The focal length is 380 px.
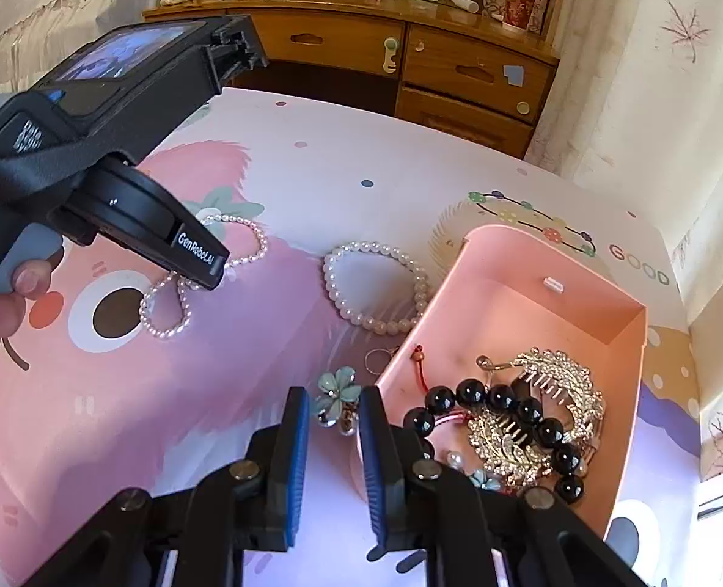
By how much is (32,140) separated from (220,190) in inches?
9.46

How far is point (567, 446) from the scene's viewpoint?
0.145m

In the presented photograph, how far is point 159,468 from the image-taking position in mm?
154

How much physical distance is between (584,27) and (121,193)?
75.4 centimetres

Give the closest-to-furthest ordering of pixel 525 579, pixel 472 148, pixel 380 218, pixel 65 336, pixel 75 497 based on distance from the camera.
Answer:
1. pixel 525 579
2. pixel 75 497
3. pixel 65 336
4. pixel 380 218
5. pixel 472 148

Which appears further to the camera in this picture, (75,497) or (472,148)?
(472,148)

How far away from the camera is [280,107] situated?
40.3 cm

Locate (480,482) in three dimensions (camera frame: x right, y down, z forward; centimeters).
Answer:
(5.8, 8.9, 15.6)

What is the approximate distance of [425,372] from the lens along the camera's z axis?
203mm

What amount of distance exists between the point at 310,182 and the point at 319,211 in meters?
0.040

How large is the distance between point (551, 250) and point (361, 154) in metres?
0.206

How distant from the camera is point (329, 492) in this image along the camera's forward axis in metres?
0.160

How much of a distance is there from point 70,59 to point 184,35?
0.224ft

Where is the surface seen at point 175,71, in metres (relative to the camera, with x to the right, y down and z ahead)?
(-0.061, -0.076, 0.099)

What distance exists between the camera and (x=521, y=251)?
226 millimetres

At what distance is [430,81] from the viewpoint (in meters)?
0.762

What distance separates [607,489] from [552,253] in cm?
14.2

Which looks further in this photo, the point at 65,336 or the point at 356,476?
the point at 65,336

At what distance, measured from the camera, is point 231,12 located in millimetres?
744

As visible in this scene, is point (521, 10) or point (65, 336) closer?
point (65, 336)

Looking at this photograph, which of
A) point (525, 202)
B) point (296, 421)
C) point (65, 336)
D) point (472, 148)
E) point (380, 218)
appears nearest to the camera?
point (296, 421)

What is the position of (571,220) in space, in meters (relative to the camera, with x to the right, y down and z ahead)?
(0.206, -0.072, 0.321)

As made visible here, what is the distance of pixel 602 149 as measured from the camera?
0.352 metres
